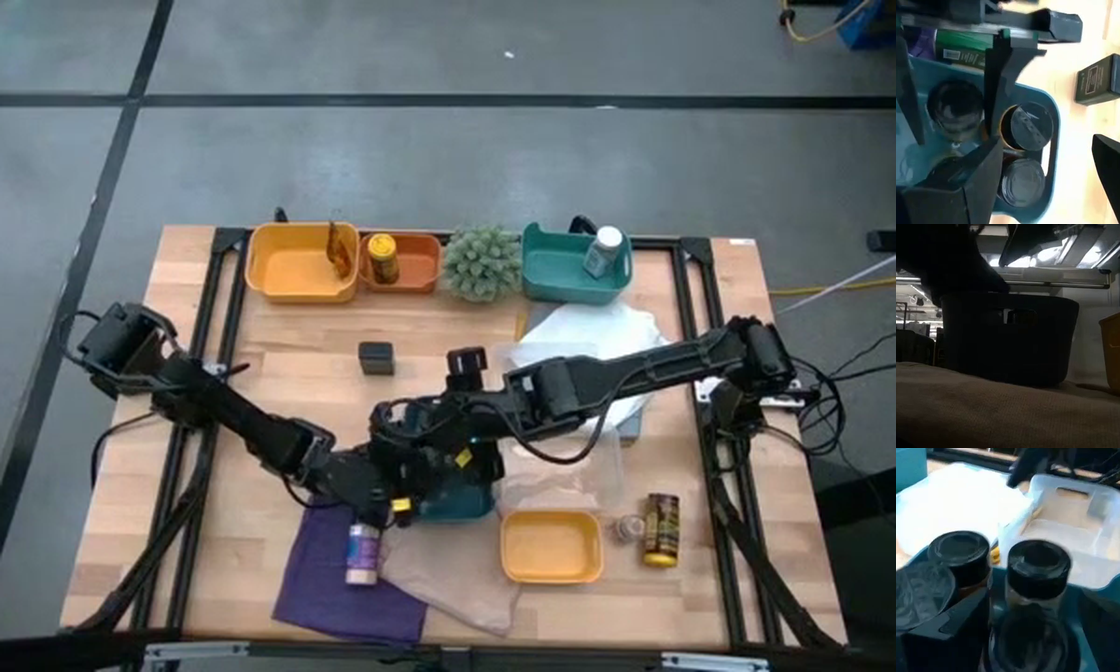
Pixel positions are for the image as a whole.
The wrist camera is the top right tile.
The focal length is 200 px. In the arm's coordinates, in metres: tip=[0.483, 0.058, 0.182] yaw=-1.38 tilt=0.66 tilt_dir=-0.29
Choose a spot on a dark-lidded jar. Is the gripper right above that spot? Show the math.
Dark-lidded jar: at (956, 108)
Spot straight below the gripper: (1010, 151)
Gap right in the image ≈ -0.048 m
Gap up in the image ≈ 0.033 m
Image right, in the arm's axes = (cos(yaw), sin(yaw)) = (cos(-1.38), sin(-1.38)) = (0.190, -0.982)
Image up, in the arm's axes = (-sin(yaw), cos(yaw)) = (0.982, 0.190)
Move = gap right × image right + gap up × image up = -0.048 × (0.190, -0.982) + 0.033 × (0.982, 0.190) = (0.023, 0.053) m
Goal = tip + move = (0.483, 0.058) + (0.023, 0.053) = (0.506, 0.111) m
Distance to move = √(0.023² + 0.053²) = 0.058 m
Lined up (within 0.02 m)? 0.058 ≥ 0.02, so no
